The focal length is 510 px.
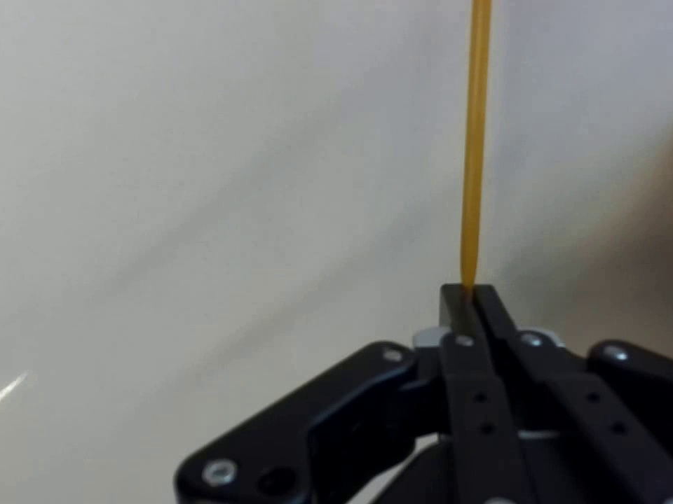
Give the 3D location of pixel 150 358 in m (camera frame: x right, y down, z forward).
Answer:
(-0.079, 0.046, 0.227)

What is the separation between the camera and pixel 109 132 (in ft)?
0.631

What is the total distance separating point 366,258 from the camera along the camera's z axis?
8.20 inches

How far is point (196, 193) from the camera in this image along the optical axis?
20.0 centimetres

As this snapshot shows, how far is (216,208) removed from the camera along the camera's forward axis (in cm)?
20.2

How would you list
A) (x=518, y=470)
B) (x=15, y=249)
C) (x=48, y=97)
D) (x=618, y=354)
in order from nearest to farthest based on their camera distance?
1. (x=518, y=470)
2. (x=618, y=354)
3. (x=48, y=97)
4. (x=15, y=249)

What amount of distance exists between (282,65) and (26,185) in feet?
0.346

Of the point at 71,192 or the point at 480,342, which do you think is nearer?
the point at 480,342

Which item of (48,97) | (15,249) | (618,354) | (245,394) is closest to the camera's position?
(618,354)

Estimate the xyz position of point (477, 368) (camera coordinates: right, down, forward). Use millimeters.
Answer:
(32, 26, 114)

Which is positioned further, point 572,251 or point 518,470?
point 572,251

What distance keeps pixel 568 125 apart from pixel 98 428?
0.780 ft

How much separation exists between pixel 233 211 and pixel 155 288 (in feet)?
0.153

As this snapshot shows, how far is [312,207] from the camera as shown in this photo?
201mm

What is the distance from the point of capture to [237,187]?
0.199m

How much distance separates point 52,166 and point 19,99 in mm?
24

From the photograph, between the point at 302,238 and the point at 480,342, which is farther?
the point at 302,238

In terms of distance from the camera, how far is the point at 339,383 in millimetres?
110

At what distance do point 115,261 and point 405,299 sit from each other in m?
0.117

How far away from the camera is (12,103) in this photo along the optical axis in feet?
0.623

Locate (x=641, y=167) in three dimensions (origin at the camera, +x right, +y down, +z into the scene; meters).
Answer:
(0.119, -0.033, 0.192)

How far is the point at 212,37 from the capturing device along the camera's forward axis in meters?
0.180

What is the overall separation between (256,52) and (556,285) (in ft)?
0.490
